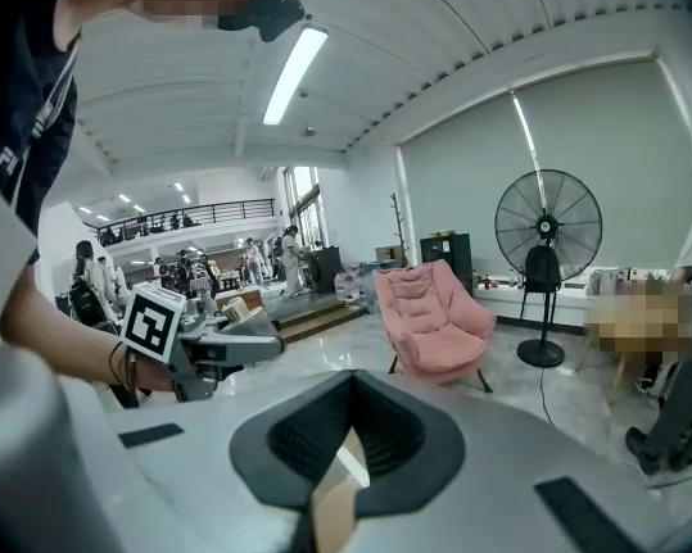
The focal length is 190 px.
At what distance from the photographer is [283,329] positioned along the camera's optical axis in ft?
8.953

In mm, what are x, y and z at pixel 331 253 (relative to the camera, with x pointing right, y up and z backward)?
(-281, 456, -3805)

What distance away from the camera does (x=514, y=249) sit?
1.207 metres

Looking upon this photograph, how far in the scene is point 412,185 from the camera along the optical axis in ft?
8.838

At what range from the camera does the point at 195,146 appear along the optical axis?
210.5 centimetres

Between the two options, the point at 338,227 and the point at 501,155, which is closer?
the point at 501,155

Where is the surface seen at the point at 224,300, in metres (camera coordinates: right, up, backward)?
(-1.621, -0.325, -2.336)

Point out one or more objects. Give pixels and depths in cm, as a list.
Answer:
- pink armchair (433, 314): 138.1 cm

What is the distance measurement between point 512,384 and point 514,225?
3.853 ft

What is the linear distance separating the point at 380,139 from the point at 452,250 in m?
2.201

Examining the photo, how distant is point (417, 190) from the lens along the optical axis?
8.696 feet

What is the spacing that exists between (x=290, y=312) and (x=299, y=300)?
1.958 ft

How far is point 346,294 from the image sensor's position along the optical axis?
3.234 metres

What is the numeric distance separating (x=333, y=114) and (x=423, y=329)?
2856 mm

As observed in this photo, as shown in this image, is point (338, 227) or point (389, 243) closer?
point (389, 243)

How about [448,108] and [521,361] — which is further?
[448,108]

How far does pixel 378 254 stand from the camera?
3.307m

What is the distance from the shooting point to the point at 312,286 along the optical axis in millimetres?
4396
